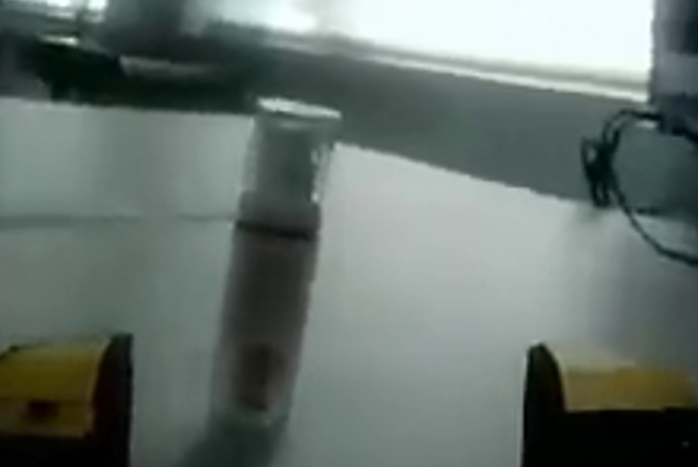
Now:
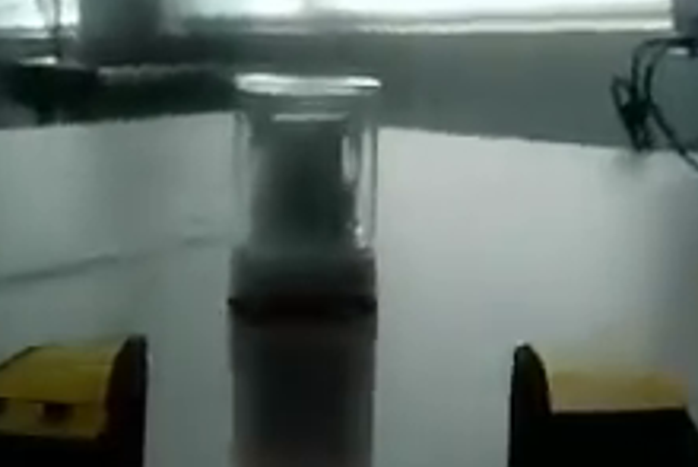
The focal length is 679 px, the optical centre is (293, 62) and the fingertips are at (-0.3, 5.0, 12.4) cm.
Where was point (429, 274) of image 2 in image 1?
[405, 292]
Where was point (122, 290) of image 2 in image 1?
[117, 258]
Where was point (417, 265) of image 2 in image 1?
[395, 282]
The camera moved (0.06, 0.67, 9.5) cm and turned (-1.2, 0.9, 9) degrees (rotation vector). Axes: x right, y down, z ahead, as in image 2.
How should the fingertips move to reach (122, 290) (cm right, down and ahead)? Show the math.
Match in image 1: (117, 258)
Lens distortion: too large to triangulate
Depth ≈ 33.0 cm
Right of the camera ≈ -8.9 cm
Down from the camera ≈ 11.8 cm
From the fingertips = (right, down, depth) − fingertips = (-8.9, 11.8, 33.0) − (-0.3, 5.0, 12.4) = (-8.6, 6.8, 20.6) cm
Between the fingers? no
